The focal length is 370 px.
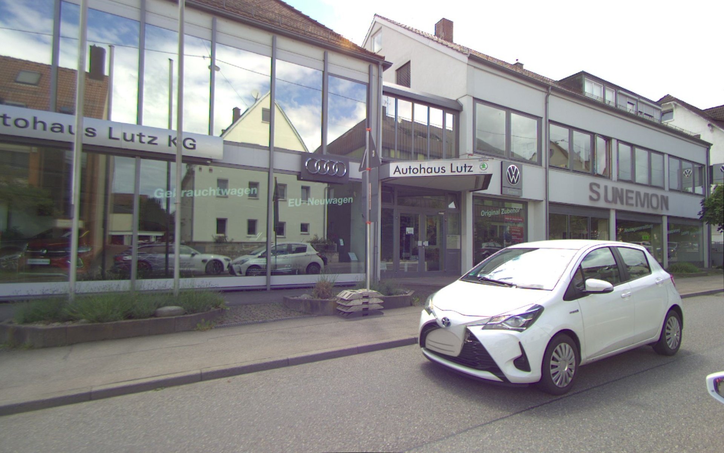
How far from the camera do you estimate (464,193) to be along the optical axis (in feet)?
42.6

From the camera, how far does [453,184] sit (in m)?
12.5

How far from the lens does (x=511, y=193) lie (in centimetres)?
1475

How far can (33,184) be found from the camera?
1462cm

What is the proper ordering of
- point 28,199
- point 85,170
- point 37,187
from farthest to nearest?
point 28,199, point 37,187, point 85,170

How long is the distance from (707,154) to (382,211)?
2855 cm

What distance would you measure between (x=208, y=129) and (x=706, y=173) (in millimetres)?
28838

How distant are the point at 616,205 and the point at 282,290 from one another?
1751cm

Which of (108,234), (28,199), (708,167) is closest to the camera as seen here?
(108,234)

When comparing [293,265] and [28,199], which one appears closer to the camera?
[293,265]

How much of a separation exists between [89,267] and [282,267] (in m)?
4.34

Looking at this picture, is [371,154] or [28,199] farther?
[28,199]

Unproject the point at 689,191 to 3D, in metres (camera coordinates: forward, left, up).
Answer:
(22.35, -19.57, 2.18)

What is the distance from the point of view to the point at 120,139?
25.0ft

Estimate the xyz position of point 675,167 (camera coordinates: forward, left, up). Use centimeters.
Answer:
(2157, -1805, 345)

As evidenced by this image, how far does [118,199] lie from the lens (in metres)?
20.5

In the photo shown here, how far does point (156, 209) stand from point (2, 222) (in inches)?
259

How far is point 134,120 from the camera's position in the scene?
25.6ft

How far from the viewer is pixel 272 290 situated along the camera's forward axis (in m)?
8.62

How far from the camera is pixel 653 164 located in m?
20.9

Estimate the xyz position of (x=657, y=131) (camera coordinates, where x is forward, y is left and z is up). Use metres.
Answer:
(20.44, -16.12, 5.15)

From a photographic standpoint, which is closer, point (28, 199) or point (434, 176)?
point (434, 176)

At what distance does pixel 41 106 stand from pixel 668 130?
2736 centimetres
